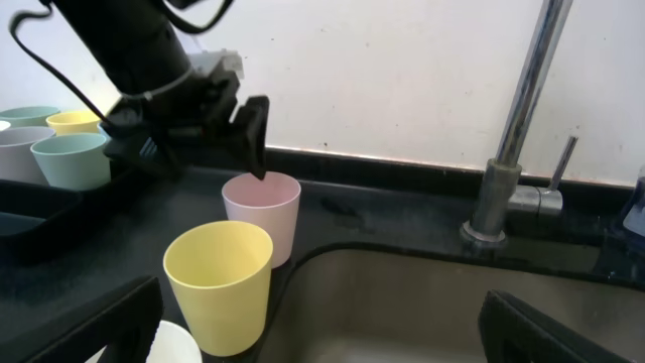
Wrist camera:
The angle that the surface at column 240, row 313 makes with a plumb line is 6°.
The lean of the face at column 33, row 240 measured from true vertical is 9°.
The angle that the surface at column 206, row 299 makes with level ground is 85°.
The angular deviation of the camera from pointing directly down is 62°.
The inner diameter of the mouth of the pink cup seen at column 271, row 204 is 6.6 cm.
